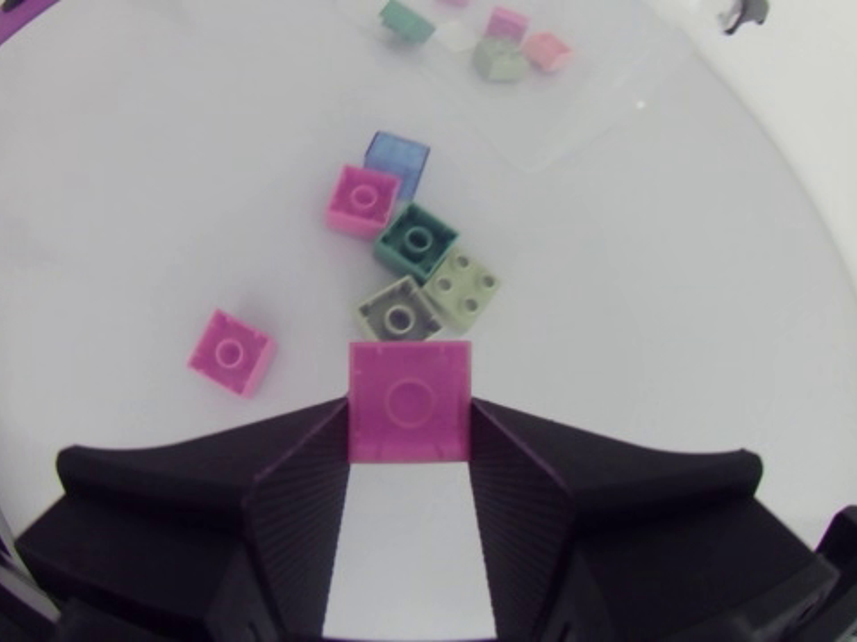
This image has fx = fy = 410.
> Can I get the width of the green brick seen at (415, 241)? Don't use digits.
three centimetres
